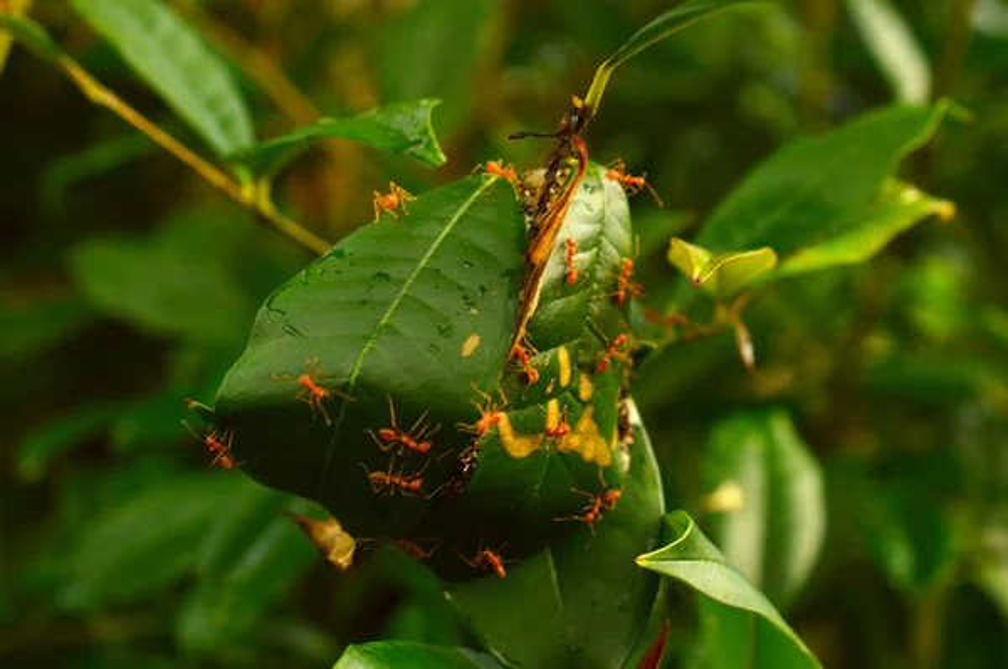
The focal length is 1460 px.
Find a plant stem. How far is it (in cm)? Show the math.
Position in the image: (190, 158)
Edge pixels: (56, 61), (321, 252)
Size in pixels = √((321 − 56)² + (252 − 61)²) = 327 px
Physical size ≈ 7.7 cm
Depth = focal length × physical size / size in pixels = 1460 × 7.7 / 327 = 34.4 cm
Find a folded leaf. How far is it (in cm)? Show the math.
Position in the image: (819, 184)
Edge pixels: (708, 247), (946, 106)
Size in pixels = √((946 − 708)² + (247 − 106)²) = 277 px
Physical size ≈ 6.0 cm
Depth = focal length × physical size / size in pixels = 1460 × 6.0 / 277 = 31.6 cm
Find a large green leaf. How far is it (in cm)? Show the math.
Position in the image: (561, 380)
Edge pixels: (511, 542), (615, 182)
Size in pixels = √((615 − 511)² + (542 − 182)²) = 375 px
Physical size ≈ 6.2 cm
Depth = focal length × physical size / size in pixels = 1460 × 6.2 / 375 = 24.1 cm
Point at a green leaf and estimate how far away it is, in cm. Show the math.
Position in the image: (380, 352)
Edge pixels: (276, 486), (508, 184)
Size in pixels = √((508 − 276)² + (486 − 184)²) = 381 px
Physical size ≈ 5.9 cm
Depth = focal length × physical size / size in pixels = 1460 × 5.9 / 381 = 22.6 cm
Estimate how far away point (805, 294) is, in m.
0.469
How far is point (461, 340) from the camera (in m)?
0.225
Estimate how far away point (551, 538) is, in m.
0.249
